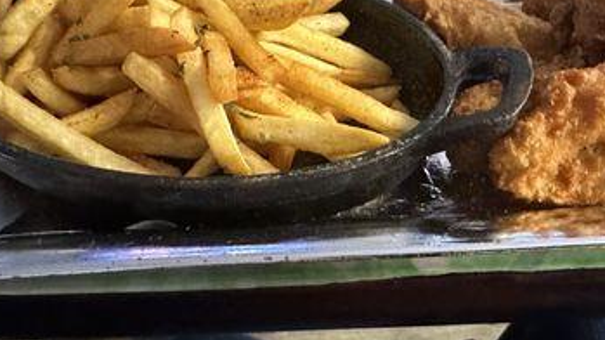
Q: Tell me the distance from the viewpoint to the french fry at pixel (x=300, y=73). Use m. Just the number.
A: 0.471
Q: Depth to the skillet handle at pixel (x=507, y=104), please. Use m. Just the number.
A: 0.462
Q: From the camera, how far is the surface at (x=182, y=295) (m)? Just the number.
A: 0.425
